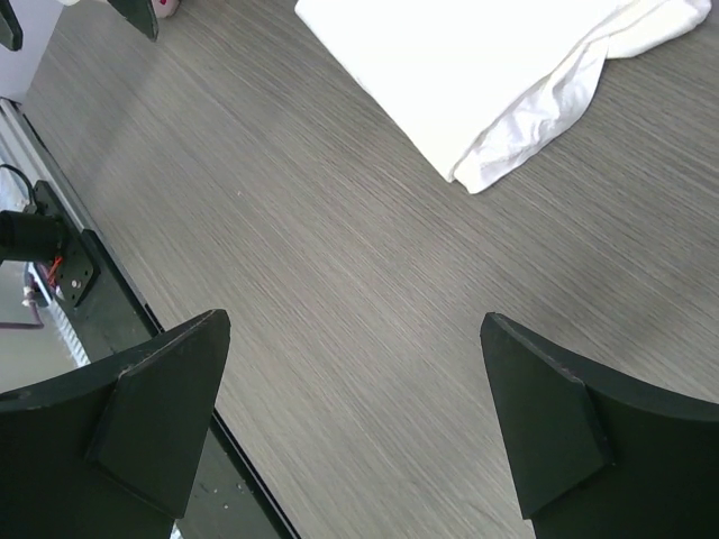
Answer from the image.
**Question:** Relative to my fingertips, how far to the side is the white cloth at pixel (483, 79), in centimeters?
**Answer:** Right: 8.2 cm

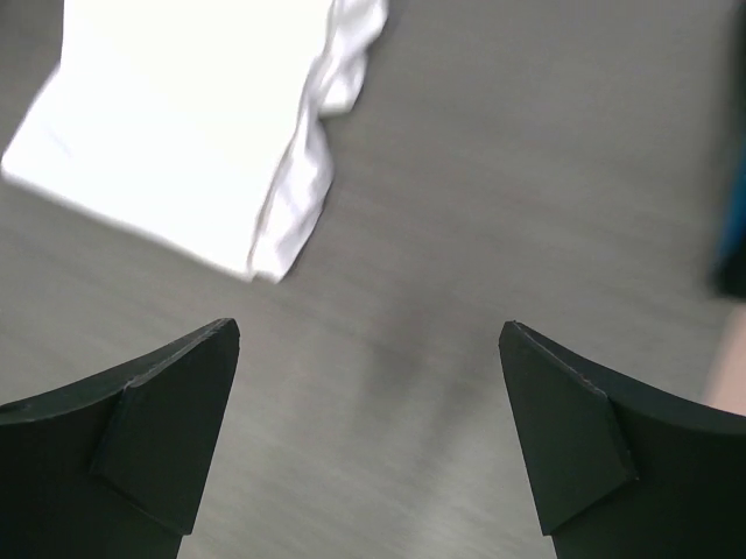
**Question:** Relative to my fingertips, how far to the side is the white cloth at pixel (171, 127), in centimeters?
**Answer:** Left: 14.1 cm

